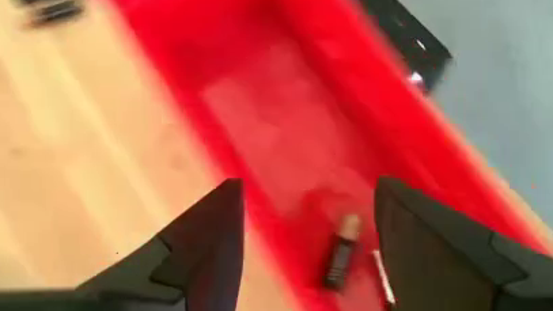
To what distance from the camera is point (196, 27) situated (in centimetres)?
28.7

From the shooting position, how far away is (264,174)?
29.8 cm

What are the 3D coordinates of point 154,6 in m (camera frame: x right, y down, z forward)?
(-0.071, -0.087, 0.248)

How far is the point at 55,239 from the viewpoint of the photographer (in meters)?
0.30

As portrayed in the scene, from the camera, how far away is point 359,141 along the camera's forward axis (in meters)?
0.30

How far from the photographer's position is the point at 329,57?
283mm

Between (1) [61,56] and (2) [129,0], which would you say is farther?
(1) [61,56]

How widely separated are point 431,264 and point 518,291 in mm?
21

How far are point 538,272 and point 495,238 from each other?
0.01 m

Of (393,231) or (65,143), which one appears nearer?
(393,231)

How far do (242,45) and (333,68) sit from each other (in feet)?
0.23

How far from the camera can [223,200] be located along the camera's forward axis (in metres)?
0.09

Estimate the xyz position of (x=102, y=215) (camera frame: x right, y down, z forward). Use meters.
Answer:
(-0.120, 0.041, 0.304)

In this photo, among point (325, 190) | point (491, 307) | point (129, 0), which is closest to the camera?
point (491, 307)

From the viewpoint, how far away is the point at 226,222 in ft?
0.26

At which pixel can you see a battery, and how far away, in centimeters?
(341, 250), 28.3 centimeters

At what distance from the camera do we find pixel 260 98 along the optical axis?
30.6cm
